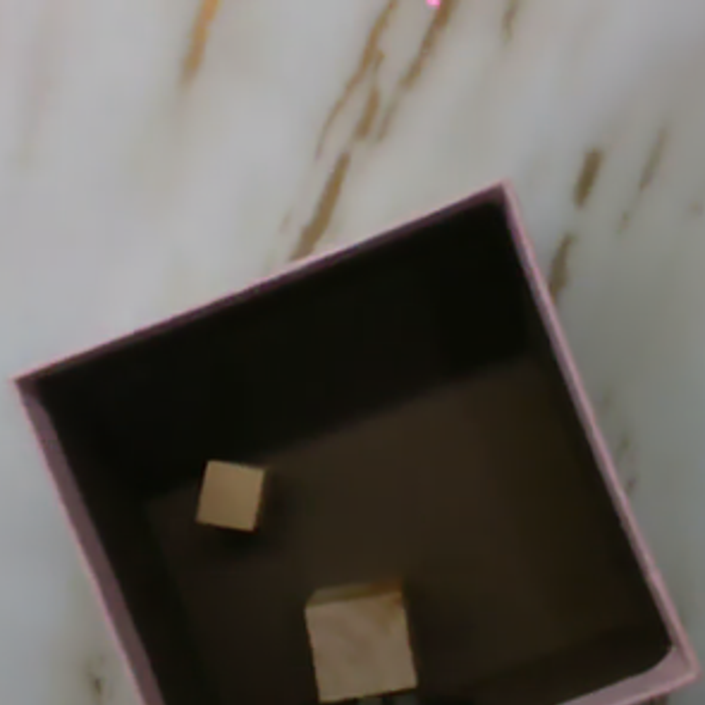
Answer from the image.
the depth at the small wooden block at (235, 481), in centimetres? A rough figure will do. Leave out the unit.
34
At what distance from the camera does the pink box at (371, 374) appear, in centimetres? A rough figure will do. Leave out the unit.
36
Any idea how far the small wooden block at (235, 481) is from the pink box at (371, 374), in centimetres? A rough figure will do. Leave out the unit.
6
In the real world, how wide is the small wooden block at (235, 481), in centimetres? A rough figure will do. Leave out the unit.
2
